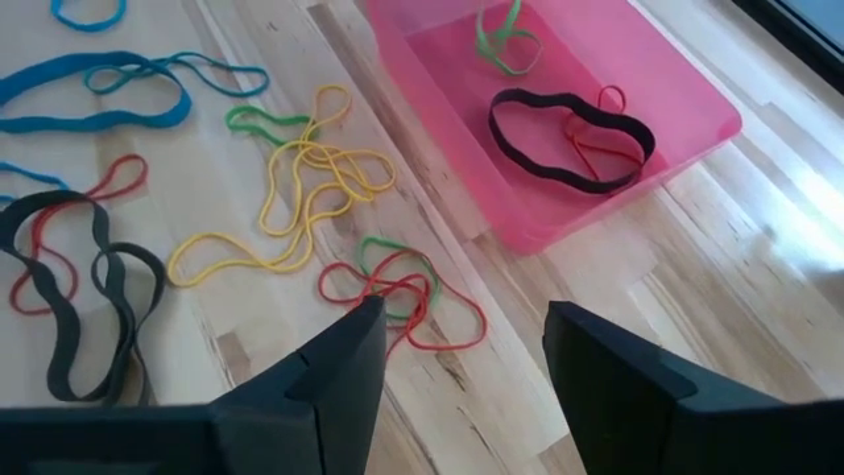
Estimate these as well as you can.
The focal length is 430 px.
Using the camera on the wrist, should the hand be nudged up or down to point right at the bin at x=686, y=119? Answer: Up.
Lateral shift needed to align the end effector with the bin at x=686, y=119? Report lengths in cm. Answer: Right 19.6 cm.
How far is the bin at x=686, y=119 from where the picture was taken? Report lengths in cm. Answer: Approximately 34.4 cm.
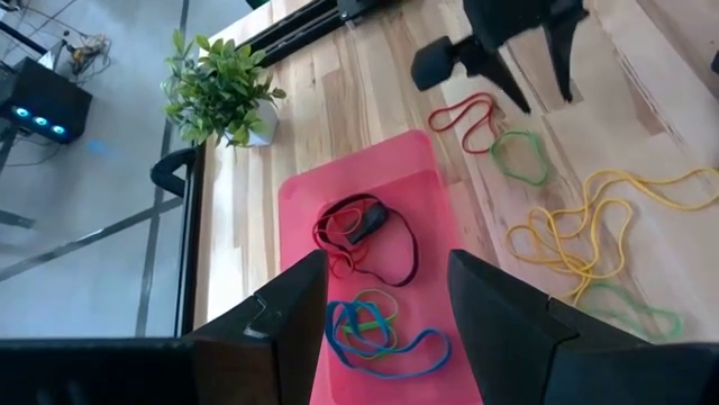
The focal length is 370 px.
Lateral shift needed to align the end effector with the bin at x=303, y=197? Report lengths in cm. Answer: Left 8.4 cm.
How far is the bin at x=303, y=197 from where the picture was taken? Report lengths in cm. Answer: Approximately 45.4 cm.
